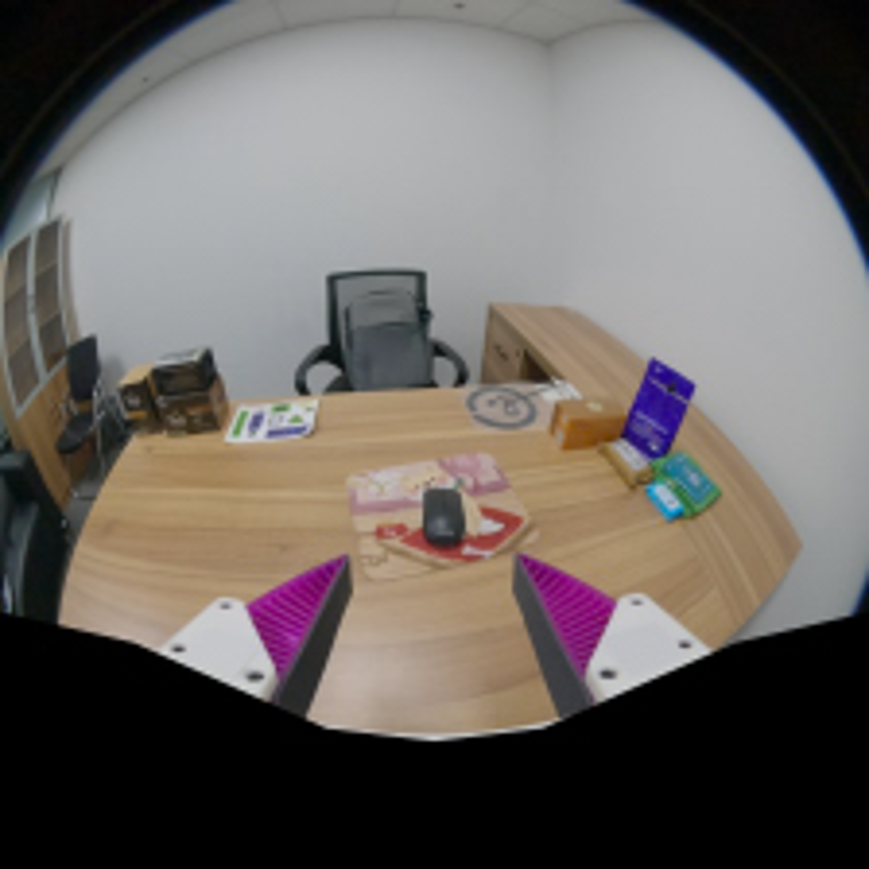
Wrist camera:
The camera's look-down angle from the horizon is 37°.
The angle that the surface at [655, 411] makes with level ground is 76°.
